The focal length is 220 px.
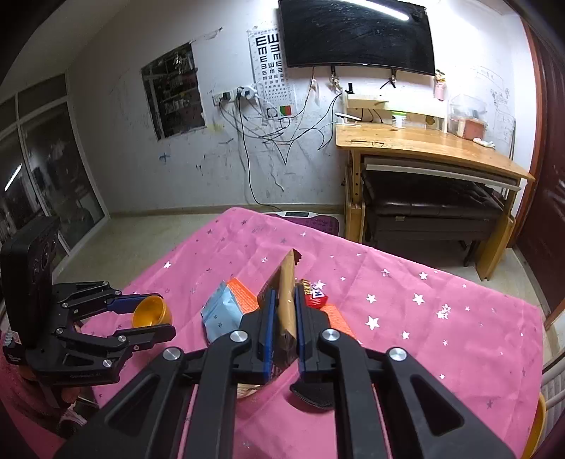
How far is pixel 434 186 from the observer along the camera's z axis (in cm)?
96.1

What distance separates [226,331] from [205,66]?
1760 millimetres

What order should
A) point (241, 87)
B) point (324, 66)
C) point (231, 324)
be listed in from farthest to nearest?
point (241, 87) → point (324, 66) → point (231, 324)

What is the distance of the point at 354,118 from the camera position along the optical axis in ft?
3.572

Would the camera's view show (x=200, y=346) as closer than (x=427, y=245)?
Yes

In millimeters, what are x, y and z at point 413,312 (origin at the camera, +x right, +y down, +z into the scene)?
(140, 78, 195)

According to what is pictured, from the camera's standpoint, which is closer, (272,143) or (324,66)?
(324,66)

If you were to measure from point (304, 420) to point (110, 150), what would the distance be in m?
2.921

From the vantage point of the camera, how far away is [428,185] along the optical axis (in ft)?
3.192

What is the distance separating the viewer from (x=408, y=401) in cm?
3.9

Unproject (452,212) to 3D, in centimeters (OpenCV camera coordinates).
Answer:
(83.6, -14.0, 82.3)

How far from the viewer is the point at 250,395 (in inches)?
6.07

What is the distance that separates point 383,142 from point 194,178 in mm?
1616

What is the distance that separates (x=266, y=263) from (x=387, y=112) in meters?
1.383

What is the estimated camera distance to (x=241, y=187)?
176.6 cm

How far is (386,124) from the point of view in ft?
3.755

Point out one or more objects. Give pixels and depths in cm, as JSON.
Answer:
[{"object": "flat brown-gold wrapper", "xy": [285, 293], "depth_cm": 10.6}]

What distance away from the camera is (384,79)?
991mm
